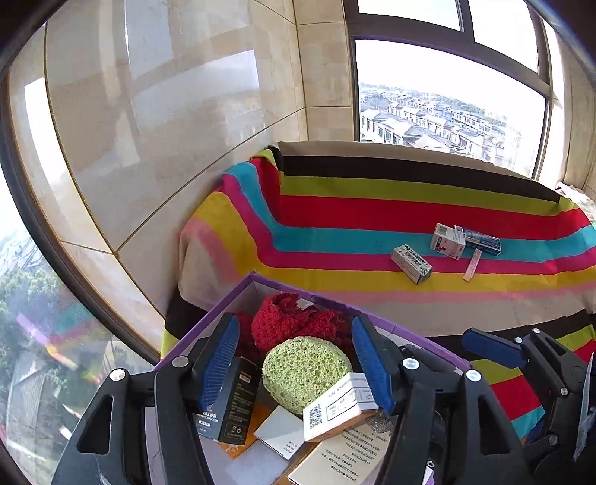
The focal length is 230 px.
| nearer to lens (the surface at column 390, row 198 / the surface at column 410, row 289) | The surface at column 410, row 289 |
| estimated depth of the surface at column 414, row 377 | 2.5 inches |
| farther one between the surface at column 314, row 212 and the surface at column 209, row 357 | The surface at column 314, row 212 |
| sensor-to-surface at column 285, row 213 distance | 17.0 inches |
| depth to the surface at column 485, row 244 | 13.6 inches |
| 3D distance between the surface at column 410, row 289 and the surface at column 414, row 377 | 12.0 inches |
